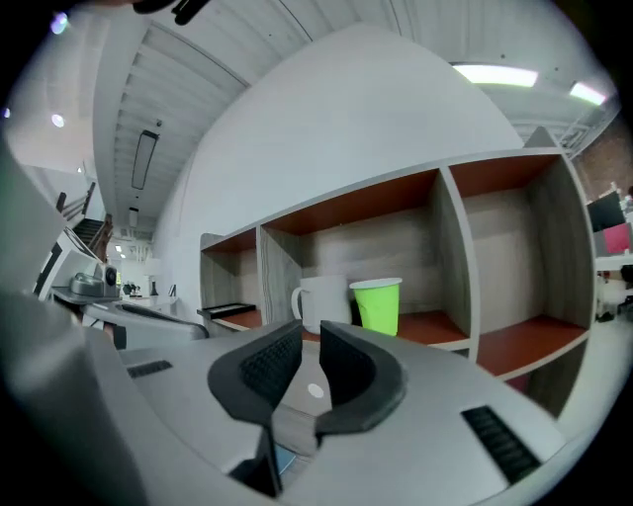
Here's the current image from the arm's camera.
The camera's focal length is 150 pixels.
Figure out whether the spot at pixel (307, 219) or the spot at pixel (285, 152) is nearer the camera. spot at pixel (307, 219)
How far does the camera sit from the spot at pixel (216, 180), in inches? 29.4
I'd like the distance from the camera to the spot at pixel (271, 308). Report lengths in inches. 10.5
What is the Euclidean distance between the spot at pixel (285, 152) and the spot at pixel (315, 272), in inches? 16.6
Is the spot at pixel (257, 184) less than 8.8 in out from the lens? no
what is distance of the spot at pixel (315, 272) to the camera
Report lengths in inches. 14.2
